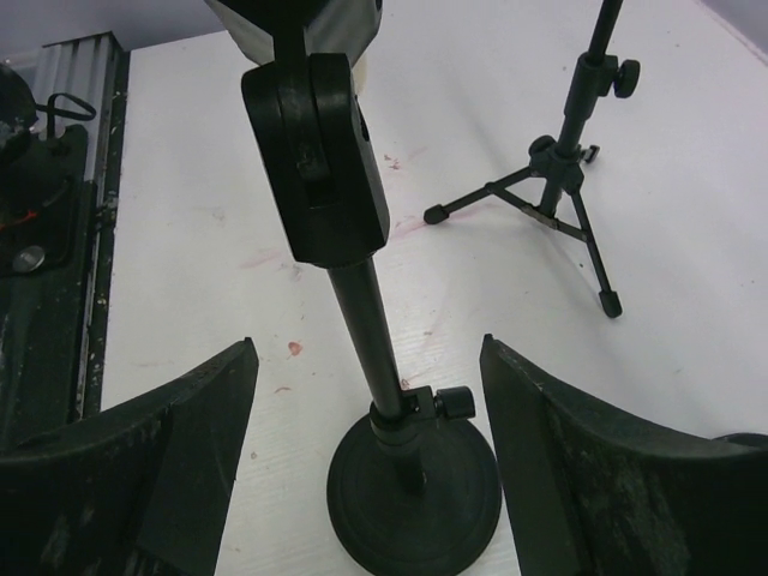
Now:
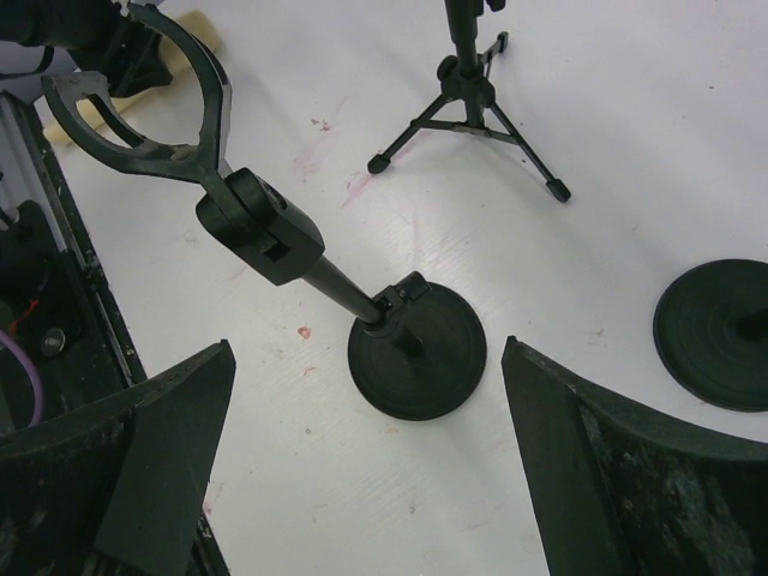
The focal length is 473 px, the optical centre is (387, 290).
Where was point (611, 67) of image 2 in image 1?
[689, 213]
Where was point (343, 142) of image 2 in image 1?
[407, 185]
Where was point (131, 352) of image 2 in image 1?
[103, 301]
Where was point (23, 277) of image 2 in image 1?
[35, 185]
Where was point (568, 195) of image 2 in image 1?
[618, 311]
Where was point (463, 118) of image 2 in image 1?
[537, 201]
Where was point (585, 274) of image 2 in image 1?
[614, 397]
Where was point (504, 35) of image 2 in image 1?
[596, 148]
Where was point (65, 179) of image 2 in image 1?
[124, 122]
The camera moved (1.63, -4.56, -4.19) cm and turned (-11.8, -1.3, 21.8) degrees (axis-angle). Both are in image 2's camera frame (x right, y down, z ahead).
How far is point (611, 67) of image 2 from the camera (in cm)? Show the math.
Same point in image 1: (689, 213)
Lens distortion: small
Corrected for the turn = (689, 213) rotated by (11.8, 1.3, -21.8) degrees = (656, -15)
Shift in y = -15 - 67 = -82 px
Pixels from centre = -15 - 290 = -305 px
Depth = (focal length * move down - pixels from centre * move ahead) / shift = (473 * (-4.56) - (-305) * (-4.19)) / (-82) = (-2156.88 - 1277.95) / (-82) = -3434.83 / (-82) = 41.9 cm
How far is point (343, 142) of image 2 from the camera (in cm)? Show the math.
Same point in image 1: (407, 185)
Lens distortion: small
Corrected for the turn = (407, 185) rotated by (11.8, 1.3, -21.8) degrees = (357, 77)
Shift in y = 77 - 142 = -65 px
Pixels from centre = 77 - 290 = -213 px
Depth = (focal length * move down - pixels from centre * move ahead) / shift = (473 * (-4.56) - (-213) * (-4.19)) / (-65) = (-2156.88 - 892.47) / (-65) = -3049.35 / (-65) = 46.9 cm
